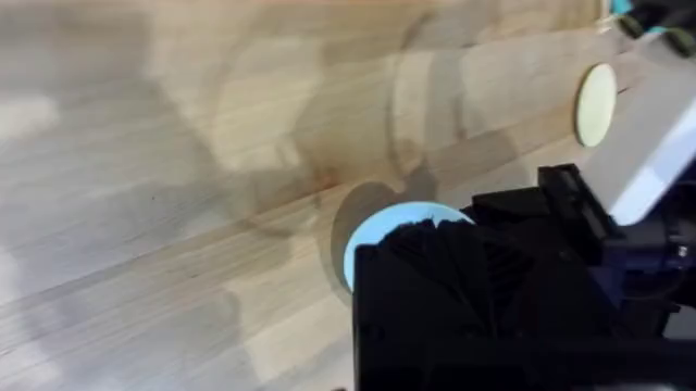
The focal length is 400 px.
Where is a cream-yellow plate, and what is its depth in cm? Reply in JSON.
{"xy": [597, 103], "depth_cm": 56.8}
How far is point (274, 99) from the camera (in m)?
0.271
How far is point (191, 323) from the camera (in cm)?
26.9
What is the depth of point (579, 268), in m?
0.151
